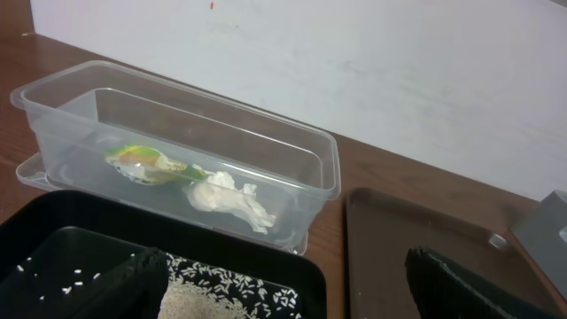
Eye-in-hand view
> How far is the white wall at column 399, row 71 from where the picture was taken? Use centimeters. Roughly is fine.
56 cm.
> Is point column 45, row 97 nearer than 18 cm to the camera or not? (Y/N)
N.
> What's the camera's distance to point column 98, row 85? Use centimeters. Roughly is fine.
35 cm.
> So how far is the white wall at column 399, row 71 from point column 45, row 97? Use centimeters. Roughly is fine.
55 cm.
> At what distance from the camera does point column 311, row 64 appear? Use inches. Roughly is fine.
22 in.
